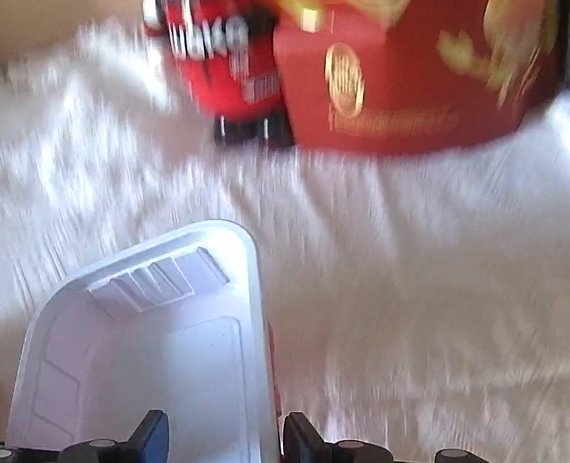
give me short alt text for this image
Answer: Gripper at white plastic tray on fluffy cloth
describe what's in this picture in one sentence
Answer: A gripper's dark fingers are at the rim of an empty white plastic tray on a fluffy white cloth, with a red box with gold print and a red-and-black item behind it.
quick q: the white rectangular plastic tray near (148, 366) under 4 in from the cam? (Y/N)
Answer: N.
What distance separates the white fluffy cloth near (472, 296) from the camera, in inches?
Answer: About 10.6 in.
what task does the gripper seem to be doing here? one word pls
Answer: Grasping
